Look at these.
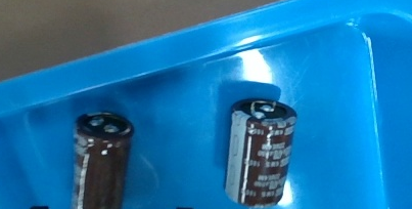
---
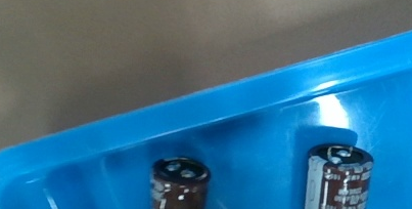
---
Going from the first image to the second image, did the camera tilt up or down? up
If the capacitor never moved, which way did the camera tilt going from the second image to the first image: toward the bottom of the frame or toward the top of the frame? toward the bottom of the frame
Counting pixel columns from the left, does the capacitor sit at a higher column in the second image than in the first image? yes
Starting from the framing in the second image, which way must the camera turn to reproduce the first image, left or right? right
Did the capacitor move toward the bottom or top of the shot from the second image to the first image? top
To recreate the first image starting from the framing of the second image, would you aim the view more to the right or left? right
